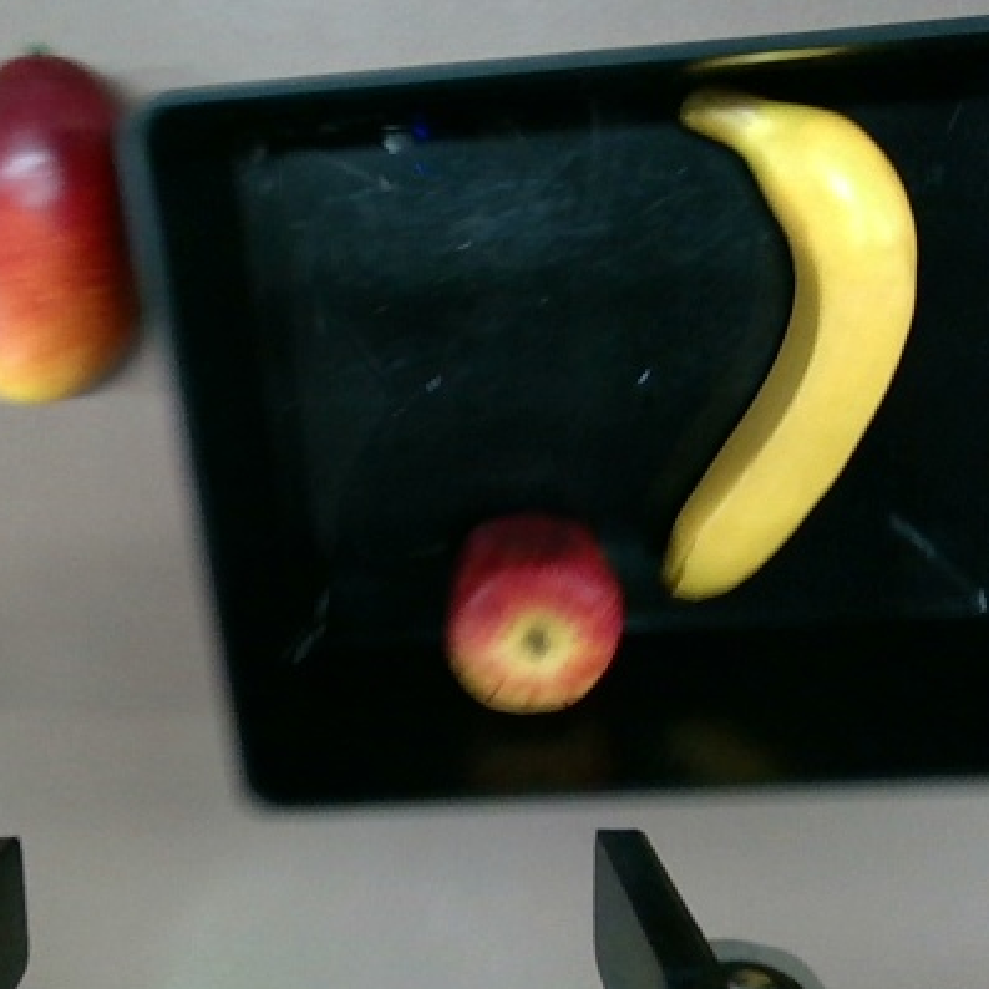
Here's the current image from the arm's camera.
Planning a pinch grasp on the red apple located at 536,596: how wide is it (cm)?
6.3 cm
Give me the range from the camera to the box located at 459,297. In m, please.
0.370 m
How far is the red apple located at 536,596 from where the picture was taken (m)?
0.349 m
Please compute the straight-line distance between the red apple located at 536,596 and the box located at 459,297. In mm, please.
117 mm
